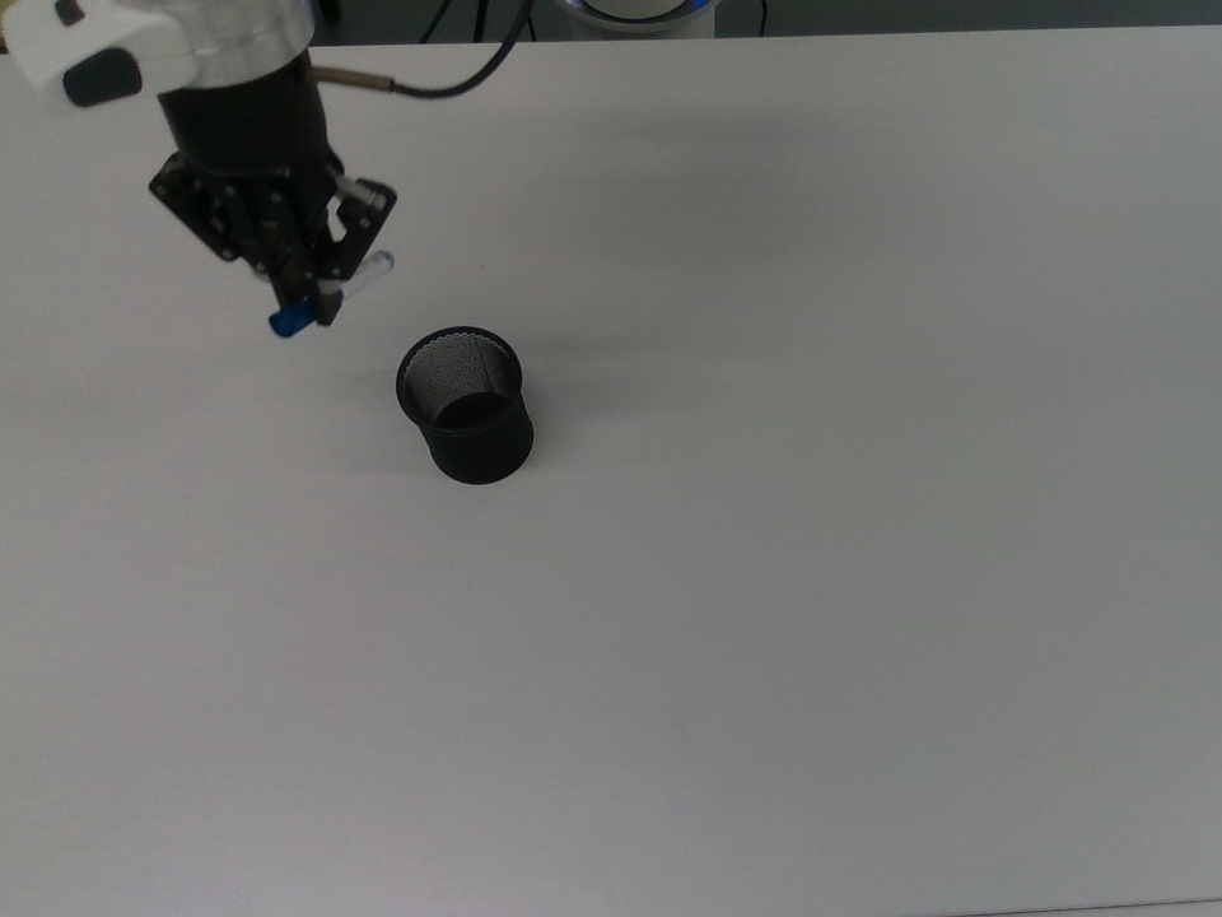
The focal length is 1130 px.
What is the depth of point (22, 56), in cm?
48.6
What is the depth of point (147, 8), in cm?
48.4
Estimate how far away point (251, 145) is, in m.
0.550
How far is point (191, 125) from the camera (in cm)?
54.2
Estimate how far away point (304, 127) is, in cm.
56.4
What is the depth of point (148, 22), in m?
0.484
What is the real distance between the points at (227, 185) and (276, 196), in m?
0.027
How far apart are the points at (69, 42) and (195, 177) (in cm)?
13.3
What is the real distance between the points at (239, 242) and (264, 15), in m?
0.172
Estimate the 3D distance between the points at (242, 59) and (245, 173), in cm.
6.7
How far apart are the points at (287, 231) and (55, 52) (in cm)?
14.8
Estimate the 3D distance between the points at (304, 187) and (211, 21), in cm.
11.3
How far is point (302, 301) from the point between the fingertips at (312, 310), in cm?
0.8
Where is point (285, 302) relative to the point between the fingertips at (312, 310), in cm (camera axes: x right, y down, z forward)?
-0.9, -0.2, -1.7
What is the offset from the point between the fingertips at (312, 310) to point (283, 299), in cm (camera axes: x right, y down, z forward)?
-1.1, -0.4, -1.8
